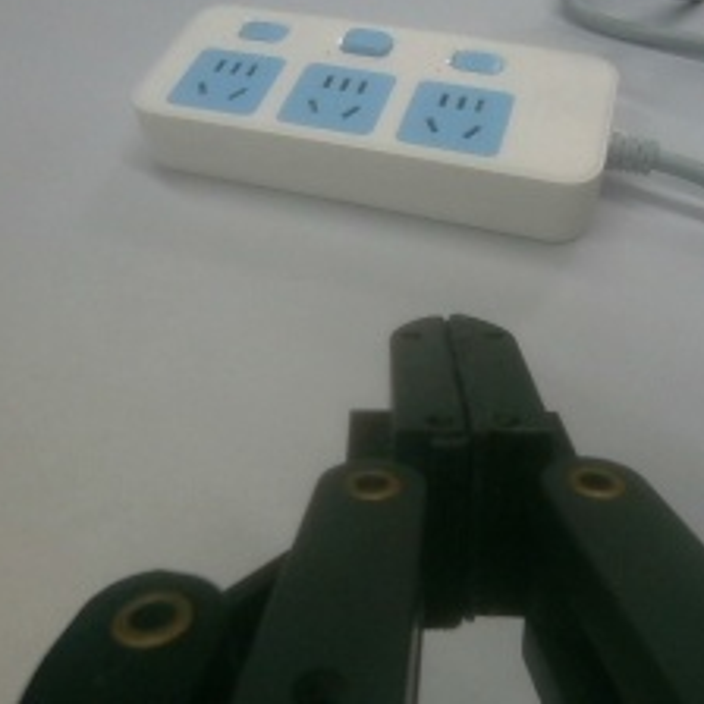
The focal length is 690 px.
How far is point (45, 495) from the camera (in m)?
0.189
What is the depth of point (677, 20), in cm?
30.9
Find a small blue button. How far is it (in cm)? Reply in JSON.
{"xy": [366, 42], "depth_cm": 25.2}
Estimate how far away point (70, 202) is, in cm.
25.4
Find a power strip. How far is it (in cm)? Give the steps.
Position in the image: (425, 124)
Endpoints: (148, 78), (604, 154)
Span in pixels = sqrt((604 - 148)**2 + (154 - 78)**2) = 462 px
Physical span ~ 16.3 cm
Depth = focal length * physical span / span in pixels = 690 * 16.3 / 462 = 24.3 cm
